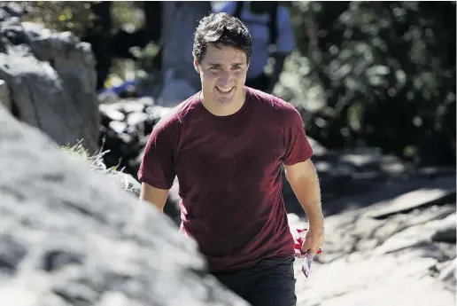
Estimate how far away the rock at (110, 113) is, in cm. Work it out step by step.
Opposite edges: (102, 103), (119, 121)
True size ≈ 28.6 cm
Size in pixels = √((119 − 102)² + (121 − 103)²) = 25 px
Focal length ≈ 1620 px
Distance = focal length × true size ÷ size in pixels = 1620 × 28.6 ÷ 25 = 1853.3 cm
